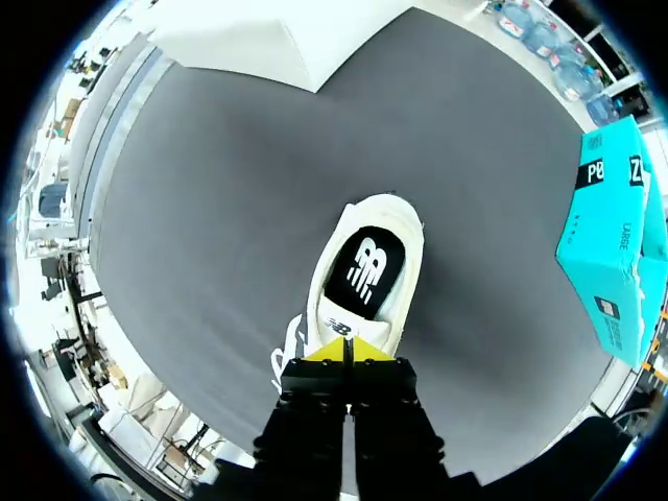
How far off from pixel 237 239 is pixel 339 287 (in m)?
0.15

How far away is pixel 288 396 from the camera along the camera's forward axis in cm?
6.4

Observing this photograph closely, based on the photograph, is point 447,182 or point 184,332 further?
point 184,332

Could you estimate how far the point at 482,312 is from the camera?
0.775 feet

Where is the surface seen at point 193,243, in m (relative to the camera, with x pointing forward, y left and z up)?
(0.262, 0.229, 0.019)

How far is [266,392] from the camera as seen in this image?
27.6 cm

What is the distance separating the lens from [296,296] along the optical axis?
0.25 m

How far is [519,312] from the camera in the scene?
23.1 centimetres

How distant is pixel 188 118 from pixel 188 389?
1.722ft

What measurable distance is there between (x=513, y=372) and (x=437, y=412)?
0.448 feet

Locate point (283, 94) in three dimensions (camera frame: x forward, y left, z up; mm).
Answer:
(227, 90, 220)

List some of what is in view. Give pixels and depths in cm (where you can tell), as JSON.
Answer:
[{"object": "tongue", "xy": [342, 326]}, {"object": "black insole", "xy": [365, 270], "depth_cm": 20.3}]

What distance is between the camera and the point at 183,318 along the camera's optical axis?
0.915 feet

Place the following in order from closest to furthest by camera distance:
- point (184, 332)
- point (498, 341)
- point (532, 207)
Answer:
1. point (532, 207)
2. point (498, 341)
3. point (184, 332)

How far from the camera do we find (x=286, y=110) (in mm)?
230

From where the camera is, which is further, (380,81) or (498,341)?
(498,341)

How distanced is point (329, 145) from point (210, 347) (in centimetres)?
34.2

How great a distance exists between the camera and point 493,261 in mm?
229
